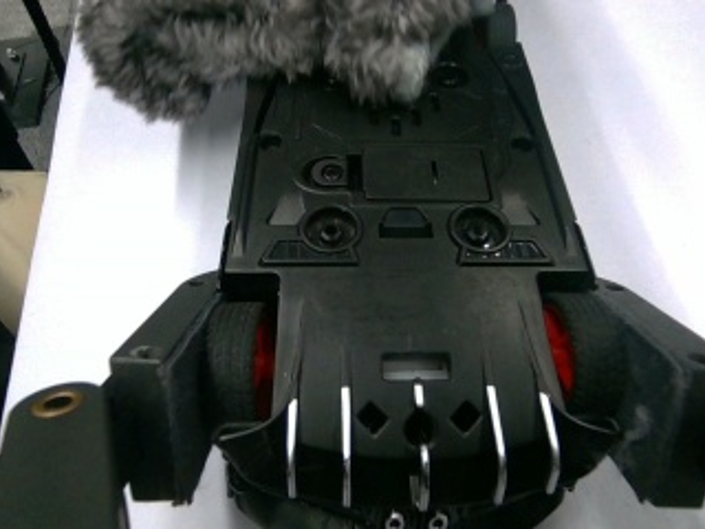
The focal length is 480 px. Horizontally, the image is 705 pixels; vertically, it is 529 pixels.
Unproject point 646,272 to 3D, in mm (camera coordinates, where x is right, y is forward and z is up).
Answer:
(74, 120, -2)

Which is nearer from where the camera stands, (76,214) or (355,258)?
(355,258)

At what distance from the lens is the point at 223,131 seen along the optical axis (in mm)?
147

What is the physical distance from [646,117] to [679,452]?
0.12 metres

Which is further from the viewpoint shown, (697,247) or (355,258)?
(697,247)

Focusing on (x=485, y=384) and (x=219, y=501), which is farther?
(x=219, y=501)

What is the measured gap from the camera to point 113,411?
0.199ft

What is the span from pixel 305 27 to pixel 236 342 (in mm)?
71

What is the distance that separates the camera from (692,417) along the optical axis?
62 mm

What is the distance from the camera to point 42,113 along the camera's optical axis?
1.09m

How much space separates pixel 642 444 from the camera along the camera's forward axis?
0.224 feet

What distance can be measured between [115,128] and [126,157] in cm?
1.3

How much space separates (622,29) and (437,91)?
0.373 ft

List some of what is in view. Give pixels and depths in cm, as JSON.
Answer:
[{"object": "black toy car", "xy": [402, 254], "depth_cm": 7.5}]

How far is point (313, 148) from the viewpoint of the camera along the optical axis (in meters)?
0.09

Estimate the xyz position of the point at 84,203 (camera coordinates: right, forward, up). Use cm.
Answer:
(-7.7, 13.6, 1.7)

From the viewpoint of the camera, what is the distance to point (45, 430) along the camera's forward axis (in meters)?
0.05

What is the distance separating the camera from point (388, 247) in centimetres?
7.6
